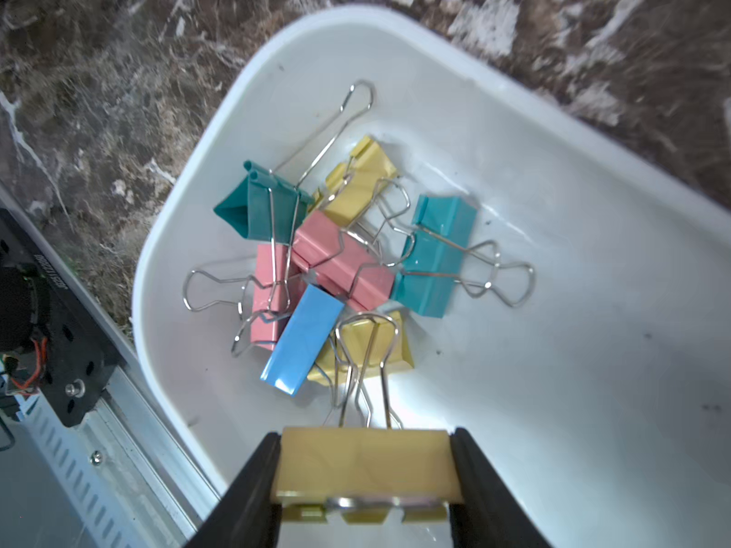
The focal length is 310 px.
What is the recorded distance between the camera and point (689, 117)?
0.420ft

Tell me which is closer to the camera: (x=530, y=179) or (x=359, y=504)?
(x=359, y=504)

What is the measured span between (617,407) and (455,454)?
0.09 m

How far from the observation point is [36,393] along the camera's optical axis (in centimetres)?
24.8

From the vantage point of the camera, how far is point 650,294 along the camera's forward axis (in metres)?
0.12

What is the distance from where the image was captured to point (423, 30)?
0.314 ft

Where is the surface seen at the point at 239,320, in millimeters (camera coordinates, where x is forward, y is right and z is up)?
(172, -72, -24)

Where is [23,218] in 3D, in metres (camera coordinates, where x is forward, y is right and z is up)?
(0.268, -0.306, 0.046)

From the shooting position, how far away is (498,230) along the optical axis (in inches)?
5.73

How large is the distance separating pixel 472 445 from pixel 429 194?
10.8 centimetres

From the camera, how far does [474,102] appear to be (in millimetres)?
98

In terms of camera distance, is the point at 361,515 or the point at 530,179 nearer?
the point at 361,515

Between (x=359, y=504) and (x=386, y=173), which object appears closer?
(x=359, y=504)

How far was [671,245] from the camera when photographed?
8.5 cm

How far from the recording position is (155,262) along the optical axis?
0.13 metres

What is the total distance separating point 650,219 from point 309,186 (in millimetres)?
140

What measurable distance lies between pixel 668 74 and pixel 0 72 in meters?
0.51

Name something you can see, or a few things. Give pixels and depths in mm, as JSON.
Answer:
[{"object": "yellow binder clip", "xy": [363, 458], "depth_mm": 75}, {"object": "storage box", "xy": [588, 333], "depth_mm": 133}]
